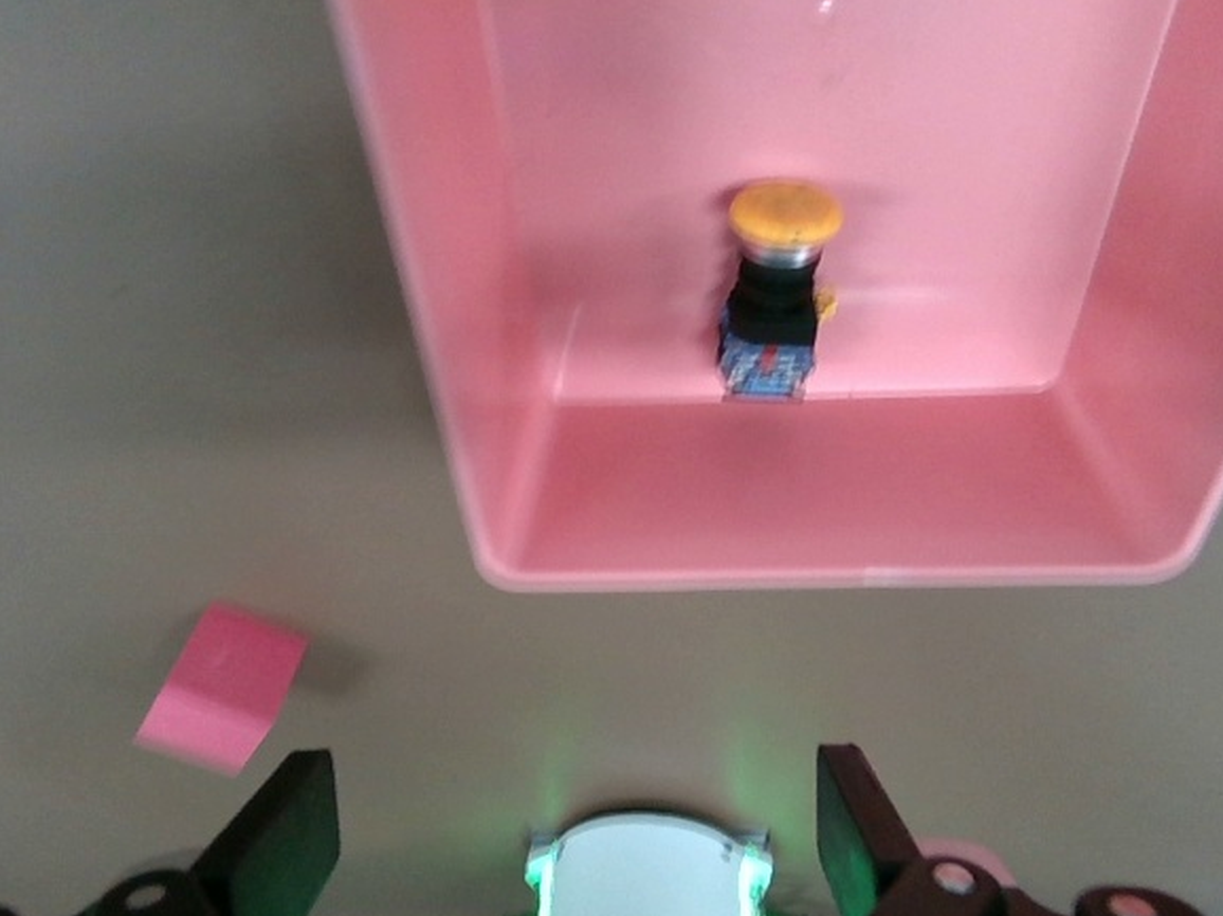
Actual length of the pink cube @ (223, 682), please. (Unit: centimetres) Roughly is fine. close to 9 centimetres
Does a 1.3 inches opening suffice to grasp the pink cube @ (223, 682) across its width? No.
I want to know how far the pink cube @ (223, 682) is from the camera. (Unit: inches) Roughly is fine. Looks like 18 inches.
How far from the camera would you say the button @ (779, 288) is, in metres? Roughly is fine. It's 0.29 metres away.
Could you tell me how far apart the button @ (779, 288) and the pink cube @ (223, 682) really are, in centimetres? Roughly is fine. About 37 centimetres.
